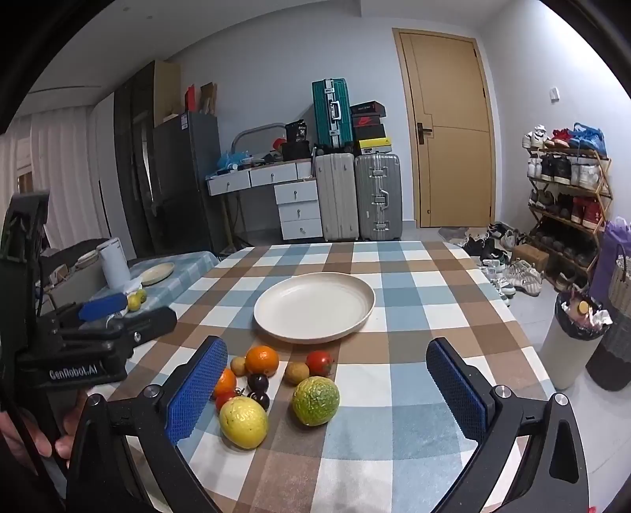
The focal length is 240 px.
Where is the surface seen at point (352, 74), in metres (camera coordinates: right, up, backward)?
(0.260, 1.975, -1.797)

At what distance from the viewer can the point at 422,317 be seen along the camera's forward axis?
355 millimetres

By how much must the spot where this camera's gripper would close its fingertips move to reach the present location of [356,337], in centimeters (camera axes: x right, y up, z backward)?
(4.2, -5.6, -20.6)

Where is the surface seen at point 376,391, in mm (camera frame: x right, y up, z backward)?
(57, -133, -245)

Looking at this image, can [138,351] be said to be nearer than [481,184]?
Yes

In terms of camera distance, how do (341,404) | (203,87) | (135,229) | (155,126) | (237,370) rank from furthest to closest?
(135,229)
(203,87)
(155,126)
(237,370)
(341,404)

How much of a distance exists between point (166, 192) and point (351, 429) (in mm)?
2611

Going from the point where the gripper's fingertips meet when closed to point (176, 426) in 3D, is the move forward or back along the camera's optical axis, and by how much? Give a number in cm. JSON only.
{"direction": "back", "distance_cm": 7.2}

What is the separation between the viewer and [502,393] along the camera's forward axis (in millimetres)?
60

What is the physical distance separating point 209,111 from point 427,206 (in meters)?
2.605

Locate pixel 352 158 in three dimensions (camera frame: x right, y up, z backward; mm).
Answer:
(205, 898, -1748)

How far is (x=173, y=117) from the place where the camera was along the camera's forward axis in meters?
1.646

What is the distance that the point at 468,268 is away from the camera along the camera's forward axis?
48.6 centimetres

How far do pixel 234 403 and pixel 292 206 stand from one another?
1.898 m

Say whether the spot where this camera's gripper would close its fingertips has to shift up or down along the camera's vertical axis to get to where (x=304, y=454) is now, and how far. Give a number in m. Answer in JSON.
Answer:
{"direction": "down", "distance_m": 0.135}

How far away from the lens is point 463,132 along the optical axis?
75.17 inches

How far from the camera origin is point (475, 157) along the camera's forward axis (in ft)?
6.597

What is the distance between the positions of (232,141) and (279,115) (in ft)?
1.921

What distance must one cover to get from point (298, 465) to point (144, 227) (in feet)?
10.145

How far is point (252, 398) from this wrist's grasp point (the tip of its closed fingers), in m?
0.156

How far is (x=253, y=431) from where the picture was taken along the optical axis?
0.175 m

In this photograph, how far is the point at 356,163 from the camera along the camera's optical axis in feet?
5.771

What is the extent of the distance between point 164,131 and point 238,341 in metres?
2.478

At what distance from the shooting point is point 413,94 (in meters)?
1.817

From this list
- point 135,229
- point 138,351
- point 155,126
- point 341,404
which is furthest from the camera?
point 135,229

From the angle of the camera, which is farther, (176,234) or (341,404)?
(176,234)

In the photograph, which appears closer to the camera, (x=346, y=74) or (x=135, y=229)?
(x=346, y=74)
